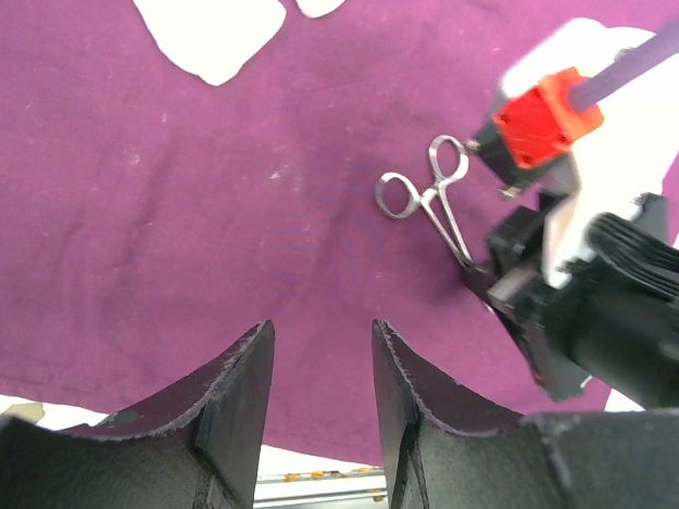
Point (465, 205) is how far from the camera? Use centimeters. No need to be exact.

27cm

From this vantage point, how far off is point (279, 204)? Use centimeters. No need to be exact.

22cm

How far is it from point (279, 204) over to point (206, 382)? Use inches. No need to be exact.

6in

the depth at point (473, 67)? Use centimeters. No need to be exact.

26cm

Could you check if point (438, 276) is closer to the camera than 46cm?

yes

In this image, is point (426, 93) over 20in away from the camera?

no

